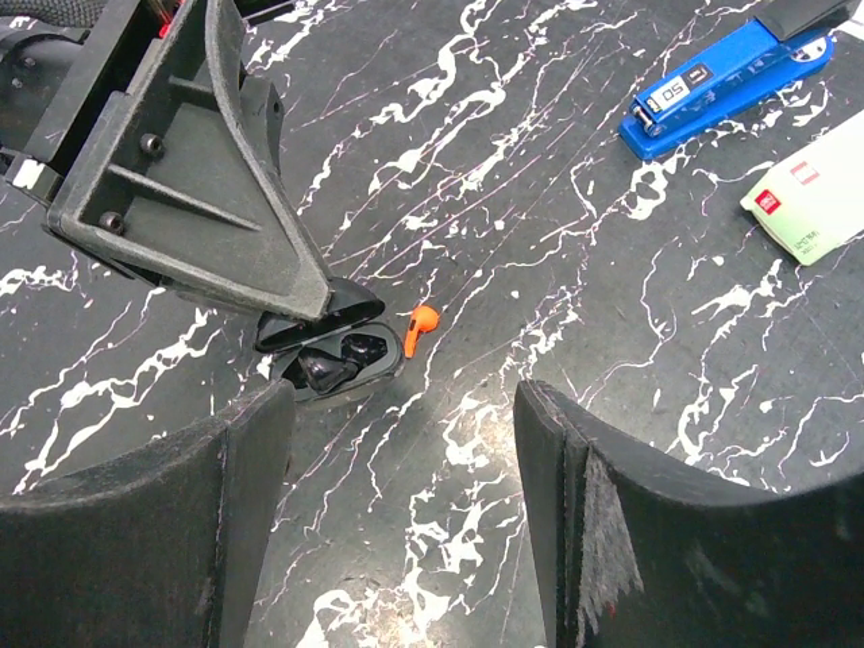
fingers closest to the tiny orange-red stemmed plastic earbud or the blue gadget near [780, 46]	The tiny orange-red stemmed plastic earbud.
